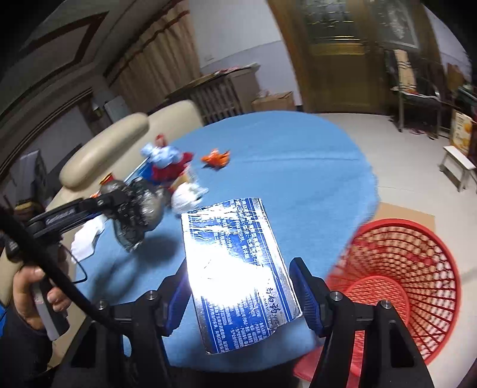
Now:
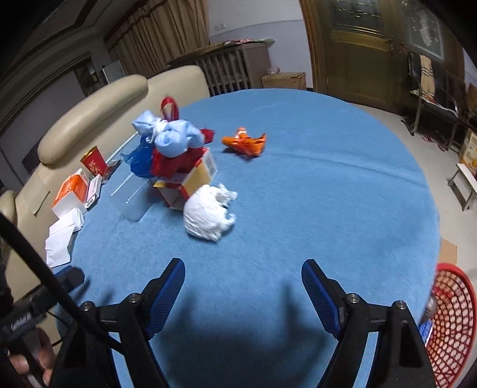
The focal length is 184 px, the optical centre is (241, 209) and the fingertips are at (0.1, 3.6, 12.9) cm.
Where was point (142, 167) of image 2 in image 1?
[147, 180]
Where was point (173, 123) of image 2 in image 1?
[163, 148]
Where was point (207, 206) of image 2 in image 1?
[183, 193]
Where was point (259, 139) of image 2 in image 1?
[224, 154]
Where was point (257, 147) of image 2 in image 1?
[224, 160]
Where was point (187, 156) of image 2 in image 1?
[173, 169]
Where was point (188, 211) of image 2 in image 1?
[173, 200]
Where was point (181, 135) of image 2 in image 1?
[166, 154]
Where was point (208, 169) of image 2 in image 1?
[190, 177]
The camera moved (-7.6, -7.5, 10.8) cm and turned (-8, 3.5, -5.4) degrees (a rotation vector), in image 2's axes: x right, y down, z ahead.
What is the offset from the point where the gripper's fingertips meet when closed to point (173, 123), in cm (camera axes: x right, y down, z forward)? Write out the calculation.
In image 1: (163, 148)
Lens distortion: too large to triangulate
Depth ≈ 14.9 cm
Right of the camera ≈ -6.3 cm
Down from the camera ≈ -8.0 cm
From the fingertips = (right, down, depth) - fingertips = (-6.3, -8.0, 14.9) - (0.1, 3.6, 12.9) = (-6.4, -11.6, 2.0) cm
Would the fingertips close on that exact spot? no
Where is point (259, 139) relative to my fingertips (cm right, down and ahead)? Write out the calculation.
In image 1: (224, 154)
Lens distortion: small
Corrected for the turn = (224, 154) rotated by (8, -3.5, 5.4) degrees = (218, 122)
Shift in x = 218 - 259 = -41 px
Pixels from centre = 218 - 241 = -23 px
Depth = (focal length × move right - pixels from centre × move ahead) / shift = (184 × (-7.6) - (-23) × 10.8) / (-41) = (-1398.4 - (-248.4)) / (-41) = -1150 / (-41) = 28.0 cm
Right of the camera ≈ 2.9 cm
Down from the camera ≈ -11.4 cm
From the fingertips = (right, down, depth) - fingertips = (2.9, -11.4, 28.0) - (0.1, 3.6, 12.9) = (2.8, -15.0, 15.1) cm
Would the fingertips close on that exact spot? no
